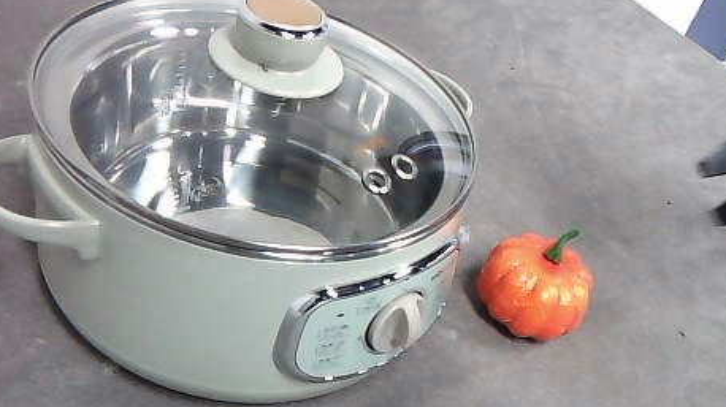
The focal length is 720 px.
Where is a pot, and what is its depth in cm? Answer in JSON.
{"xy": [197, 312], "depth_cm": 35.5}
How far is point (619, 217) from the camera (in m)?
0.680
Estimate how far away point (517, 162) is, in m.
0.700
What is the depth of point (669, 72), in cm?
94.1
